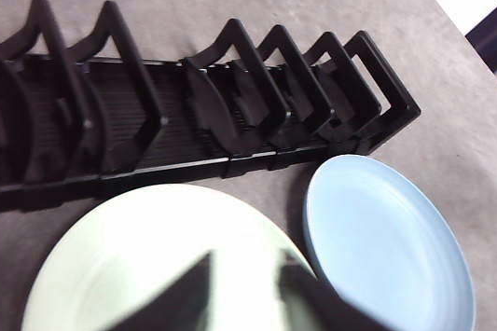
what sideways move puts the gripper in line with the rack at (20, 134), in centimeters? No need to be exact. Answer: Probably 14cm left.
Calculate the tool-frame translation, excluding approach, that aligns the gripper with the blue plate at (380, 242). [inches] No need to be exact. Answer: Move the gripper 5in right and 5in down.
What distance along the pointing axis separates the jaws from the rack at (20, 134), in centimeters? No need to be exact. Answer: It's 15cm.
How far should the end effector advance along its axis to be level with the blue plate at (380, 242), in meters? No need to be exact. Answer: 0.26m more.
